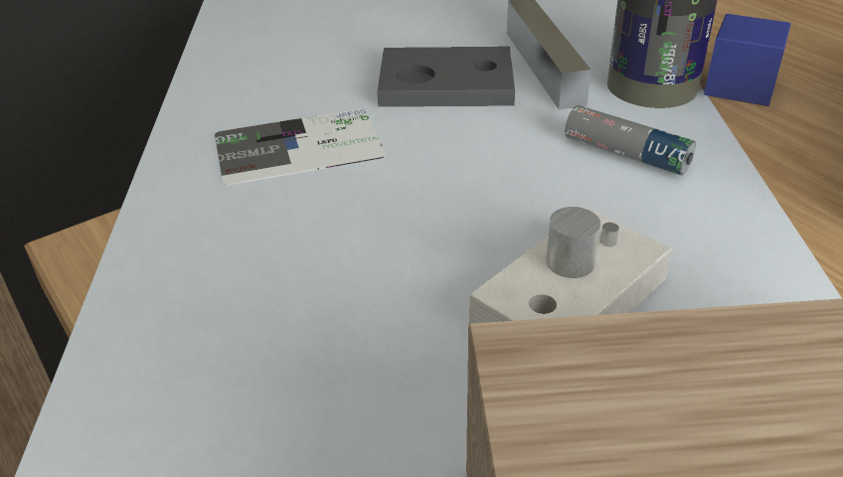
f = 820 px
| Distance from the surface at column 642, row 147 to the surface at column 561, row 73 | 7.2cm |
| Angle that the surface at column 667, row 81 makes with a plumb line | 1° |
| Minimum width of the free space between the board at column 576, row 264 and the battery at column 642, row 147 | 6.7cm |
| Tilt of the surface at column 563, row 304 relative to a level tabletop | 0° |
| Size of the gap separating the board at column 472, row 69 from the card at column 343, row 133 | 0.9cm |
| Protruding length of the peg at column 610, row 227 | 0.8cm |
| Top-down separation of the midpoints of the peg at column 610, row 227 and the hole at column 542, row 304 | 4.9cm |
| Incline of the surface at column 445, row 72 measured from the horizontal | 0° |
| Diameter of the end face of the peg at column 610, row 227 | 0.7cm |
